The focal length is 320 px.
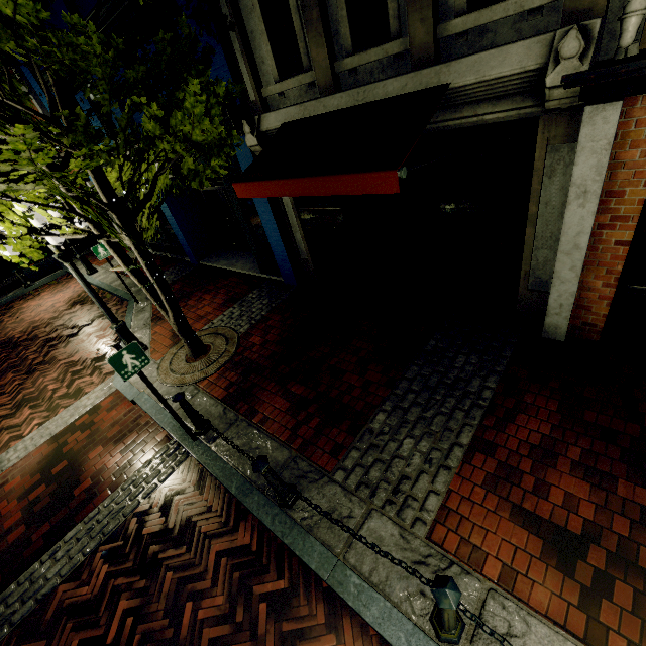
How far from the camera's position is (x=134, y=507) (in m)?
4.62

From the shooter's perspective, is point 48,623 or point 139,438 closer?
point 48,623

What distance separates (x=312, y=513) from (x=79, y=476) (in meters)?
4.18

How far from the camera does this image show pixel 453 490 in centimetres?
365

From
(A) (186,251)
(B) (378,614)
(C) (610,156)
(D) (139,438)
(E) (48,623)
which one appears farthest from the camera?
(A) (186,251)

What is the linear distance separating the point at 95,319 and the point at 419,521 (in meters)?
11.0

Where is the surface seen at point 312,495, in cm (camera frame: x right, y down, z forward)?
(-13, 212, 398)

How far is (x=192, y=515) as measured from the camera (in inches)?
170

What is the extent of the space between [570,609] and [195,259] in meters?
11.8

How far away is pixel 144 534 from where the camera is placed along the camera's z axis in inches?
168

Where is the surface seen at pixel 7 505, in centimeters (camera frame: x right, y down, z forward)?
(-511, 295, 523)

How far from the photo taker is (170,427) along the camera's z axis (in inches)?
216

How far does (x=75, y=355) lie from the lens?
870 centimetres

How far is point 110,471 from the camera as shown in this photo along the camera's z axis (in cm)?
523

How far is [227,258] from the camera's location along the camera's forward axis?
11.0 meters

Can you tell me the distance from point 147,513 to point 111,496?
83 centimetres

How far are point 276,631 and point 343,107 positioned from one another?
6.54 m

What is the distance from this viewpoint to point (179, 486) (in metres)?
4.72

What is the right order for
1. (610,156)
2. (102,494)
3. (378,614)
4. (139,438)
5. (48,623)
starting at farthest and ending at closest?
(139,438) > (102,494) > (48,623) > (610,156) > (378,614)

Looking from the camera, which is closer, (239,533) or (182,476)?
(239,533)

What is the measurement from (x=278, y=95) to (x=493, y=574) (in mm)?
7500

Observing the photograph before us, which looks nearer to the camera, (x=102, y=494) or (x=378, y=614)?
(x=378, y=614)

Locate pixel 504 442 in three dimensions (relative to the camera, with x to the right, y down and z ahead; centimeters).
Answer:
(220, 145, 392)
